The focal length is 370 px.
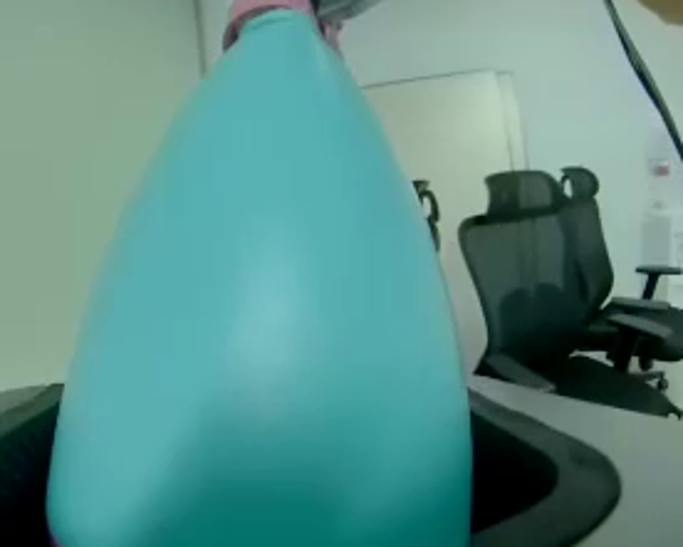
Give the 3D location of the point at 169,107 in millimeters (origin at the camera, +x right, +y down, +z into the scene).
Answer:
(-802, -787, 1531)

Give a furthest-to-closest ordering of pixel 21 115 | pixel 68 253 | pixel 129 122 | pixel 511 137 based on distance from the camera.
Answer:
1. pixel 511 137
2. pixel 129 122
3. pixel 68 253
4. pixel 21 115

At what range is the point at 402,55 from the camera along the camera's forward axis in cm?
234.8

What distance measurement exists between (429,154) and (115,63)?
1.785m

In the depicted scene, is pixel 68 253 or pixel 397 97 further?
pixel 397 97

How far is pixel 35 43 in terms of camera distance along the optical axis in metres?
0.821

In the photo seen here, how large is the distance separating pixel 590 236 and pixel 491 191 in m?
0.579

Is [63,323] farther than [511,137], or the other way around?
[511,137]

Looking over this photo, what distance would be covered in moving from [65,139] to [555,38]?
2797 mm

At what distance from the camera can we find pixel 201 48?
1.713m

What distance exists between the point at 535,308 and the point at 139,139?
1769 mm

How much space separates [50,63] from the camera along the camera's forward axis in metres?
0.896

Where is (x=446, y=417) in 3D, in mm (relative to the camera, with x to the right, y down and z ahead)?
(25, 33, 88)

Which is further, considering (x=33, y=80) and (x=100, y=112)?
(x=100, y=112)

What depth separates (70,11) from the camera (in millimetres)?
921

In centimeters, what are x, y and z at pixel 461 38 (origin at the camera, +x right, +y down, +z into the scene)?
(87.2, -150.8, 222.0)

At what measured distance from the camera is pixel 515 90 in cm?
217.9

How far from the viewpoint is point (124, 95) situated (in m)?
1.255

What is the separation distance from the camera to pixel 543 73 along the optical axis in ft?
6.972

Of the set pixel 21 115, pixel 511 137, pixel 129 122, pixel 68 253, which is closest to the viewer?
pixel 21 115

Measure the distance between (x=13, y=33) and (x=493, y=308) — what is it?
76.48 inches

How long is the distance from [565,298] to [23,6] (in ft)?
7.596

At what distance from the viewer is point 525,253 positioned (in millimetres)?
1461
